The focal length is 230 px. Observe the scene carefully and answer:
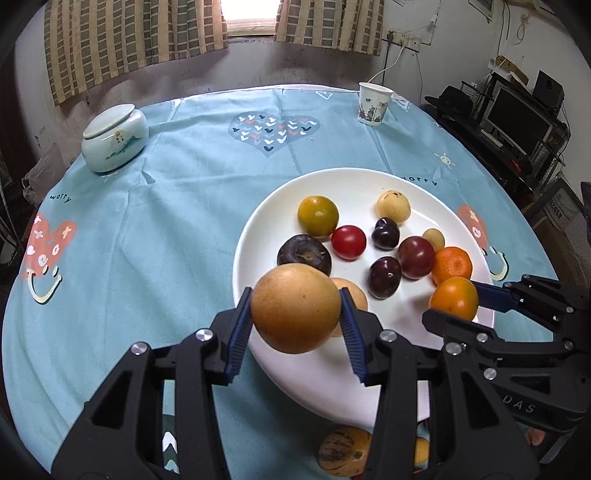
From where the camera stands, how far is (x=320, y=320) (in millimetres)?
97

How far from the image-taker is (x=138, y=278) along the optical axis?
182 mm

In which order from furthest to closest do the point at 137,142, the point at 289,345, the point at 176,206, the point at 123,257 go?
the point at 137,142 → the point at 176,206 → the point at 123,257 → the point at 289,345

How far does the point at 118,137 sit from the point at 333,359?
1.332 ft

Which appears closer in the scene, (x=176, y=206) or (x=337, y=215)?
(x=337, y=215)

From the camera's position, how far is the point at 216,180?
27.5 centimetres

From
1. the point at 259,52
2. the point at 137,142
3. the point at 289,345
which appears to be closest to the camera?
the point at 289,345

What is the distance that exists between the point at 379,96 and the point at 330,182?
0.27 metres

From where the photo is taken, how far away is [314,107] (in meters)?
0.43

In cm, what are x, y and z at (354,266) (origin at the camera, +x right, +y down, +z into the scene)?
(5.5, 3.0, 20.6)

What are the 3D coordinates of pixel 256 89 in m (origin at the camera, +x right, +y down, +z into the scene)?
(-0.098, -0.372, 0.490)

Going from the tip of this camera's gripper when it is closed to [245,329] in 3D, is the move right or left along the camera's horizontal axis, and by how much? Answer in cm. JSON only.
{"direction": "left", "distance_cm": 2.2}

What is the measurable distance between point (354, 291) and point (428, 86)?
140.8 cm

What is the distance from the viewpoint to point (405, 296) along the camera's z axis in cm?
19.0

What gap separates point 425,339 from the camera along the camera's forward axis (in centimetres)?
16.4

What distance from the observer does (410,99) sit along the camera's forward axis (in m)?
1.01

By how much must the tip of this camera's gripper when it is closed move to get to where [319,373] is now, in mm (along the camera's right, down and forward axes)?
(18, 67, 13)

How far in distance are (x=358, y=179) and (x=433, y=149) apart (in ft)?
0.85

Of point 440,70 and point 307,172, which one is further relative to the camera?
point 440,70

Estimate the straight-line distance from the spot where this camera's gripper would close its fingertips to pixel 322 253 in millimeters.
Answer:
62

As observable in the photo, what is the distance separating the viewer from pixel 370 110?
0.39m

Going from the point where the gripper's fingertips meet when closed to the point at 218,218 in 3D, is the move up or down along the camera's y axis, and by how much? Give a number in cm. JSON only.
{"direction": "up", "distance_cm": 5.2}

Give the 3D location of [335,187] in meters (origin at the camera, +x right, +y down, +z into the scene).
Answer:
(0.045, -0.052, 0.245)

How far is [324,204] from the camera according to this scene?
0.658ft

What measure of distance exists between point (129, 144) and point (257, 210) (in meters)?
0.28

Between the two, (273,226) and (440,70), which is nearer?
(273,226)

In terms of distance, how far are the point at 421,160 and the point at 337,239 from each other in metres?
0.28
